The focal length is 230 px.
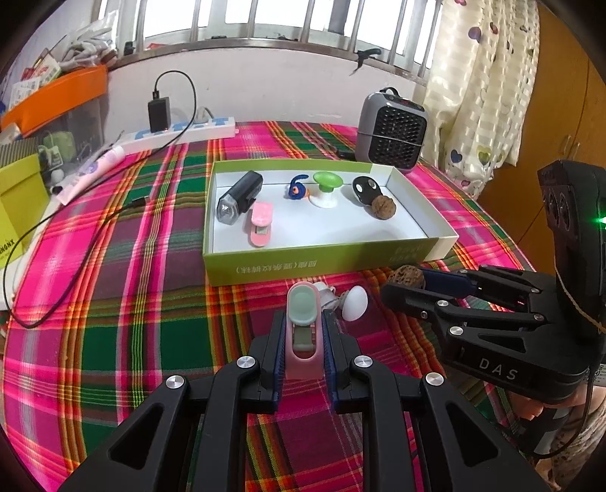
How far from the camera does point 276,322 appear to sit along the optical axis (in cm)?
10.3

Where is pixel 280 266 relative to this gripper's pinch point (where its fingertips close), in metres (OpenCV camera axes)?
(-0.016, -0.028, 0.035)

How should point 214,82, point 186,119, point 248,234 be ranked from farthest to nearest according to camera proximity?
point 186,119 > point 214,82 > point 248,234

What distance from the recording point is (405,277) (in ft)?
0.496

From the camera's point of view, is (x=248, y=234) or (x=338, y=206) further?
(x=338, y=206)

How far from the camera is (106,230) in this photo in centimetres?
18.5

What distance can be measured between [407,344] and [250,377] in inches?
5.12

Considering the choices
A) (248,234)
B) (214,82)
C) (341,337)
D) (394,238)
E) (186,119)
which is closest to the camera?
(341,337)

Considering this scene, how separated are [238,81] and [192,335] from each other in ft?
1.852

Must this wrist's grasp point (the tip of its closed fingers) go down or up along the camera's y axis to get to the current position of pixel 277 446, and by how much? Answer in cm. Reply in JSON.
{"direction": "down", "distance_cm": 7.2}

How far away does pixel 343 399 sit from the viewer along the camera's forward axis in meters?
0.063

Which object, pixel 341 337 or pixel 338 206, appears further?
pixel 338 206

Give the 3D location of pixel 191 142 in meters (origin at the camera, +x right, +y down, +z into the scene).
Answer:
(-0.203, -0.210, 0.354)

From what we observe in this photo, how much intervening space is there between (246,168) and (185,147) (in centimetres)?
19.4

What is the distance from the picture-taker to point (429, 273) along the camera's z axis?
15.8 centimetres

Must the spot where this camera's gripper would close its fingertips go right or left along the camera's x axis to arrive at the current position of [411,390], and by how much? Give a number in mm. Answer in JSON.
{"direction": "right", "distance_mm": 37}

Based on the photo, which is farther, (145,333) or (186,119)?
(186,119)

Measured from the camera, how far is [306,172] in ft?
0.879

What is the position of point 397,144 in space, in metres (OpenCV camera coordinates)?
(0.147, -0.175, 0.310)

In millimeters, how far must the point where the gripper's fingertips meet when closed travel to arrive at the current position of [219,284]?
71

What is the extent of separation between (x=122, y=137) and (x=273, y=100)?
0.371 meters

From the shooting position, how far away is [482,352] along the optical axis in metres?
0.070

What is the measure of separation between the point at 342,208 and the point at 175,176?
0.223 m

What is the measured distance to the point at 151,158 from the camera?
0.303 m

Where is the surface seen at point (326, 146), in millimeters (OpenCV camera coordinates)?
(43, -205, 398)

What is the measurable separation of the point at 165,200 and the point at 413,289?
26.0cm

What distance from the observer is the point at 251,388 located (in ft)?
0.220
